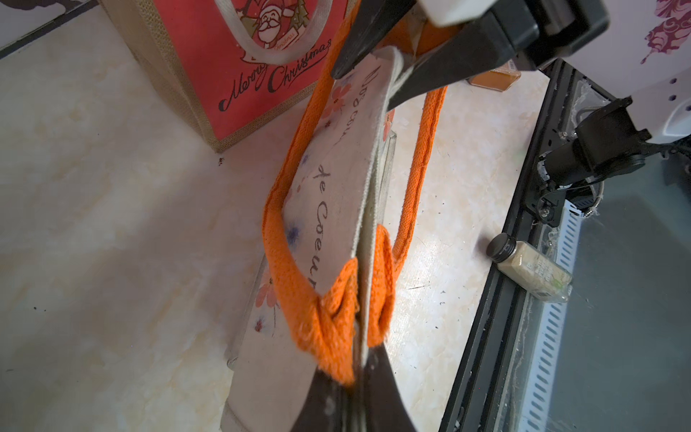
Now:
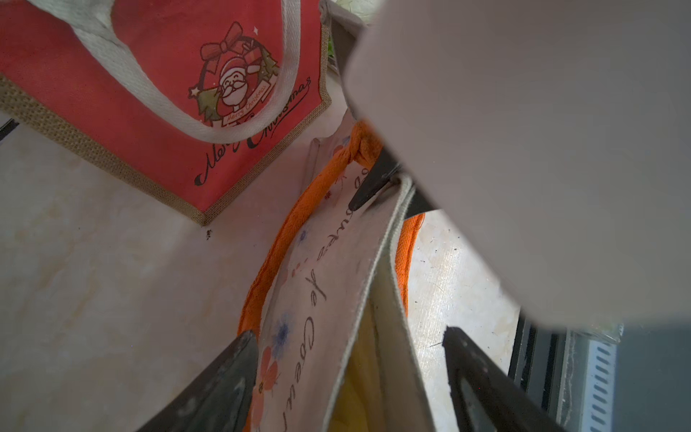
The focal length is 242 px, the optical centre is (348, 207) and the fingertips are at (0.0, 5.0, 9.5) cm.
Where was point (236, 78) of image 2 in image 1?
[273, 16]
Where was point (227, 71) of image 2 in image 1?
[267, 6]
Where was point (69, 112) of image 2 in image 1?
out of view
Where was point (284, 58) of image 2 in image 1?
[318, 4]
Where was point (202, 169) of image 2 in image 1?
[227, 95]
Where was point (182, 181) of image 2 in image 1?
[210, 100]
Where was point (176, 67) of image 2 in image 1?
out of view
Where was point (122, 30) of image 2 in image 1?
out of view
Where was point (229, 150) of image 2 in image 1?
[252, 86]
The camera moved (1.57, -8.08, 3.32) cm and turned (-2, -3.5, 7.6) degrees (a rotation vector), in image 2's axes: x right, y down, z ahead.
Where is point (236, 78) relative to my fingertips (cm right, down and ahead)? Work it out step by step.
Match in image 1: (273, 16)
Lens distortion: small, but non-square pixels can throw off triangulation
Estimated depth ≈ 24.0 cm
Right of the camera ≈ -11.1 cm
Down from the camera ≈ -12.0 cm
Offset = (right, down, depth) − fingertips = (-11.1, -12.0, 24.0) − (0.0, 5.0, 9.5) = (-11.1, -17.0, 14.5) cm
Is that point where the fingertips would close? no
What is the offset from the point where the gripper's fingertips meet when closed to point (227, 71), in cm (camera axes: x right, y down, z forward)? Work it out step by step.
Match in image 1: (267, 6)
Lens distortion: small, but non-square pixels can throw off triangulation
Estimated depth ≈ 22.7 cm
Right of the camera ≈ -11.4 cm
Down from the camera ≈ -12.0 cm
Offset = (right, down, depth) − fingertips = (-11.4, -12.0, 22.7) − (0.0, 5.0, 9.5) = (-11.4, -17.0, 13.2) cm
Is that point where the fingertips would close? no
